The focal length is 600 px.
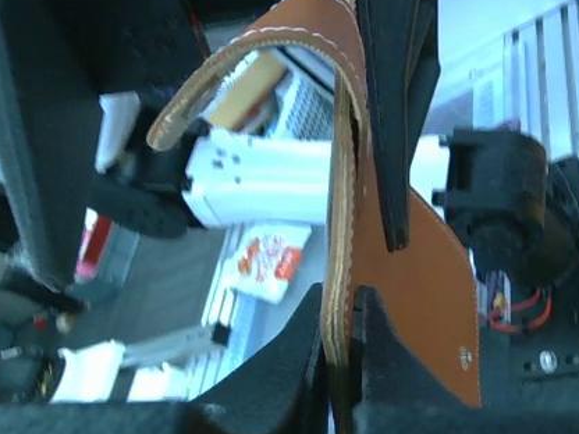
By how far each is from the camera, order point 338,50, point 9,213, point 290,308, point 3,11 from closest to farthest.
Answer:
point 338,50, point 3,11, point 290,308, point 9,213

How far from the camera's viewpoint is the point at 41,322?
4.22 m

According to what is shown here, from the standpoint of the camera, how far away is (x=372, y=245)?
14.9 cm

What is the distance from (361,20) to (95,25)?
91mm

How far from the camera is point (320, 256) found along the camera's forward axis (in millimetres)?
736

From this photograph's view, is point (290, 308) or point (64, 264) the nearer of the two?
point (64, 264)

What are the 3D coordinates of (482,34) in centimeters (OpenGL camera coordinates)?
(22.4, 21.3, -67.3)

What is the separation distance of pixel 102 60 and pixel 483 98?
1.732ft

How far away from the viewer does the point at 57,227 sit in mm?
168

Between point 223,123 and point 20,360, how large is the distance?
1.520 feet

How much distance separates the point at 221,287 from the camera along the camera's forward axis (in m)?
0.88

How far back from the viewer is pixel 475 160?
0.39m

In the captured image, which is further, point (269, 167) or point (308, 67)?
point (308, 67)

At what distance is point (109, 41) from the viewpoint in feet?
0.64

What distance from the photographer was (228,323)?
2.687 ft

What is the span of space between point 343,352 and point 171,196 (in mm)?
375

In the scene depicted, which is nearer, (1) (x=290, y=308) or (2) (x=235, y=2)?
(2) (x=235, y=2)

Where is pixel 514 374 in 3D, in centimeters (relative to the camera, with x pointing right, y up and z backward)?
(17.7, -12.5, -45.1)

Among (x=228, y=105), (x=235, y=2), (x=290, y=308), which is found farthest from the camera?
(x=228, y=105)

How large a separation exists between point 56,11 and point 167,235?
12.28 inches

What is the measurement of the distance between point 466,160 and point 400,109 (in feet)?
0.89

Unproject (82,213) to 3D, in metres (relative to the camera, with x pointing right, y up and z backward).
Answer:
(-0.059, 0.001, -0.184)

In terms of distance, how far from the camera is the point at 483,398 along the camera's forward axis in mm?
465
